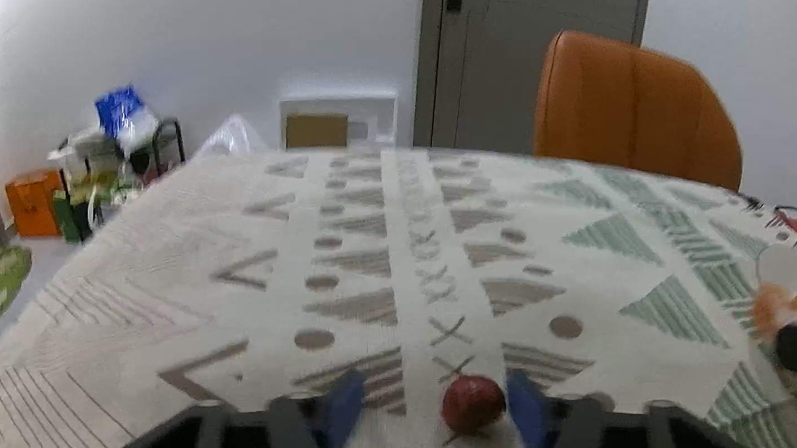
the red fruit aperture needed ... 26 millimeters.
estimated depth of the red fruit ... 156 millimeters.
